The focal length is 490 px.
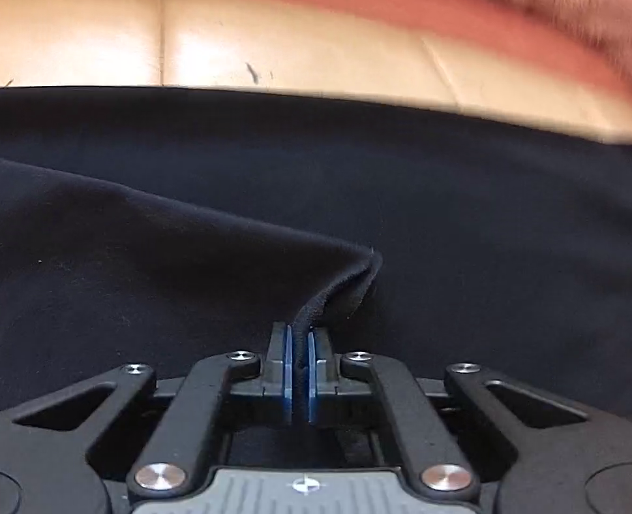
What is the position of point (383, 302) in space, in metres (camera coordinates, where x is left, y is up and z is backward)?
(-0.029, -0.020, -0.205)

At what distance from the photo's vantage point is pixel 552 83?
1.362ft

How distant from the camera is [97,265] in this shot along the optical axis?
161 millimetres

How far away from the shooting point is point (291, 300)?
183 millimetres

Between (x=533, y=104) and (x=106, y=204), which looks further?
(x=533, y=104)

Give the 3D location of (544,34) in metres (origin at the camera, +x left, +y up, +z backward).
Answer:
(-0.261, 0.246, -0.464)

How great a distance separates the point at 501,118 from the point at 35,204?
0.934 feet

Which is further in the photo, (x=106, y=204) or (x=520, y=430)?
(x=106, y=204)

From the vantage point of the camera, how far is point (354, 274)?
19.3 centimetres

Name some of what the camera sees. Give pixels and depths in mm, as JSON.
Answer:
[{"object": "pants", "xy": [342, 287], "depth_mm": 190}]

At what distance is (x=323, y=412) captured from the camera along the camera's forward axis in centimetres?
10.5

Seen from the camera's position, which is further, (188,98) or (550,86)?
(550,86)

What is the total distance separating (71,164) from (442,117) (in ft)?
0.693

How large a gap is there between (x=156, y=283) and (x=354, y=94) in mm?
177

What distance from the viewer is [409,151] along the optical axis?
0.260 m

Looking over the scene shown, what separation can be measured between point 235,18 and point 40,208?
195 millimetres

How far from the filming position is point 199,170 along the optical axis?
207mm

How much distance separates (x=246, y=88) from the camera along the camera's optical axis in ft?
0.776
